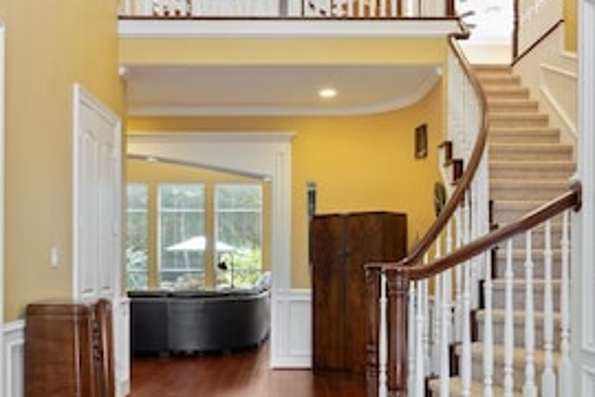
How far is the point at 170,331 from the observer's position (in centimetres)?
764

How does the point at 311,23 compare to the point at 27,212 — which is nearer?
the point at 27,212

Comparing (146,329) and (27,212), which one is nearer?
(27,212)

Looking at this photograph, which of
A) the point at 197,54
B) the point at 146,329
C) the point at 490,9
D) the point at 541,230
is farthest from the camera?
the point at 490,9

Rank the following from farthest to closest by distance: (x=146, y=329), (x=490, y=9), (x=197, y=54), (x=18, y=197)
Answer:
(x=490, y=9) → (x=146, y=329) → (x=197, y=54) → (x=18, y=197)

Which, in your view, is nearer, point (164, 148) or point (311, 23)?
point (311, 23)

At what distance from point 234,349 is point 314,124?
9.30ft

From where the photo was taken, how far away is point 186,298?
765 centimetres

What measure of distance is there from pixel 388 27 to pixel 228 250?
523 cm

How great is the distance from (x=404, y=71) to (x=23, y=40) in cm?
342

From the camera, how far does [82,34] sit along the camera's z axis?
4.76 metres

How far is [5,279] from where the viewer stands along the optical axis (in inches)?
134

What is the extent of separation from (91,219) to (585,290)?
3.34 m

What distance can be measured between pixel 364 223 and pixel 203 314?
7.77ft

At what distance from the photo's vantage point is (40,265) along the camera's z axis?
3.87 metres

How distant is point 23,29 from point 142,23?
2.19m

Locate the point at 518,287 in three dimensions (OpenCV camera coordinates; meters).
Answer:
(1.34, 0.55, 4.04)

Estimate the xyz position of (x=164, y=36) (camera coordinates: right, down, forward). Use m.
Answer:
(-1.15, -1.38, 5.89)

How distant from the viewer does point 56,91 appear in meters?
4.20

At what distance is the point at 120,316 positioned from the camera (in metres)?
5.51

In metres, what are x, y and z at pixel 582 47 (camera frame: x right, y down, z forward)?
(1.25, -0.65, 3.00)

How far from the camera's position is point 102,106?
5107 millimetres

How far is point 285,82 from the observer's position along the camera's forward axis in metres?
6.55
